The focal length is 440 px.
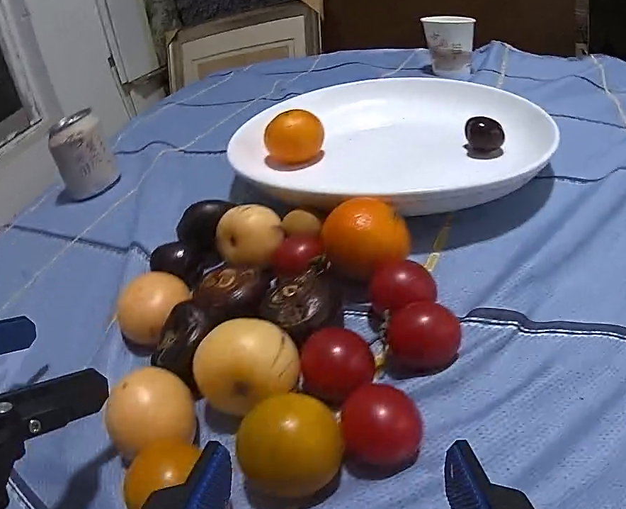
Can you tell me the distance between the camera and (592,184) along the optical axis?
268 millimetres

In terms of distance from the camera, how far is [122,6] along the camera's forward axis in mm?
1384

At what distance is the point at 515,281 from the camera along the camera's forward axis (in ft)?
0.669

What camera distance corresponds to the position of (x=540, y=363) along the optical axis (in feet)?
0.544

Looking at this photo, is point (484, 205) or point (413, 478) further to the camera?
point (484, 205)

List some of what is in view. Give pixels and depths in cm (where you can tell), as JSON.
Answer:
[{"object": "white oval plate", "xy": [535, 153]}, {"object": "paper cup", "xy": [448, 43], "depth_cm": 51.6}, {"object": "white drink can", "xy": [82, 154], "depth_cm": 40.5}, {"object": "yellow-orange fruit", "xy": [289, 444], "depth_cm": 12.9}]

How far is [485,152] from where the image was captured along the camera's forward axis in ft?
1.024

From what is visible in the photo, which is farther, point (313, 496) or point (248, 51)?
point (248, 51)

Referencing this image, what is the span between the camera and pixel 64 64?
1.252 meters

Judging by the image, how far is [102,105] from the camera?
143.2 centimetres

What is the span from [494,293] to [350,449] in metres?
0.109

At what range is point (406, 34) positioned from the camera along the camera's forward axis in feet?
4.231

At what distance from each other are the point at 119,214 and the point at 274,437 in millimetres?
312

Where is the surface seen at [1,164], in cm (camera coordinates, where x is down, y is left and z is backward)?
(-34.2, 99.3, -112.3)

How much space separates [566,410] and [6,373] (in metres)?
0.315

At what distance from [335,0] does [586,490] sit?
1.541 metres

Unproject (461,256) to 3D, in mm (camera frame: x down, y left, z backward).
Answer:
(-1, -83, -236)

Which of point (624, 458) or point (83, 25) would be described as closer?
point (624, 458)
